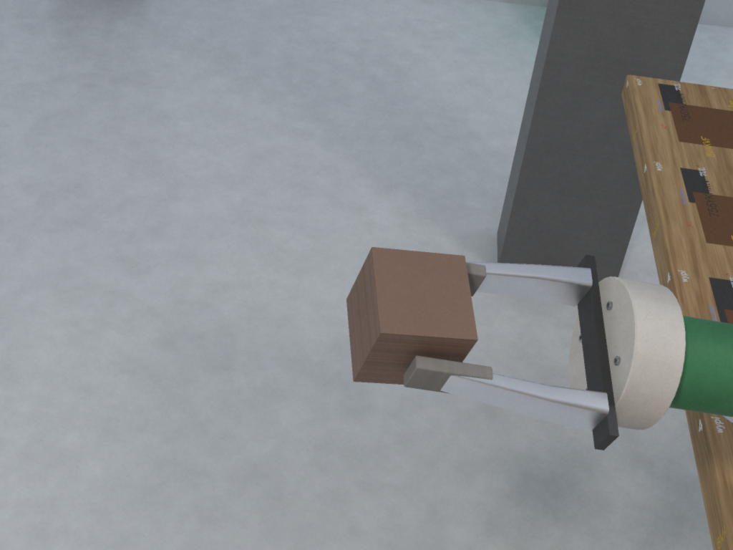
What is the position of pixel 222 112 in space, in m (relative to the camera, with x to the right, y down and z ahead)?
(-0.353, -0.396, 2.656)

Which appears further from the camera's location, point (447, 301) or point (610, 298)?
point (610, 298)

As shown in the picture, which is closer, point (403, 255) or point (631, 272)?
point (403, 255)

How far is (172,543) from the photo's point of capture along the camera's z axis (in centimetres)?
164.2

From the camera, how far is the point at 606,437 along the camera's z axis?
0.55m

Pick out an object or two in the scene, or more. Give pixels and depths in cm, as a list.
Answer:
- cube [408, 313]: 53.4 cm

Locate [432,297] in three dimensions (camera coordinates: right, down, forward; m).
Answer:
(0.033, 0.011, 0.543)

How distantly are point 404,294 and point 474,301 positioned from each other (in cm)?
165.2

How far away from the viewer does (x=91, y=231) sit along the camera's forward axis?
2.23m

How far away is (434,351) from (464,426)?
1384 mm

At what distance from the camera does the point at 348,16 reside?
315.9 cm

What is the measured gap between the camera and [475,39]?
3127 mm

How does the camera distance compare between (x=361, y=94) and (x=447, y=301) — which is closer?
(x=447, y=301)

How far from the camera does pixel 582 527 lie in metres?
1.75

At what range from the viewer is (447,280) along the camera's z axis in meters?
0.55

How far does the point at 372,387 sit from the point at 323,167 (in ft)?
2.37

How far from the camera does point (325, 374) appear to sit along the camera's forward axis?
1.97 metres

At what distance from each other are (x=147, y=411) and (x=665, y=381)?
1410mm
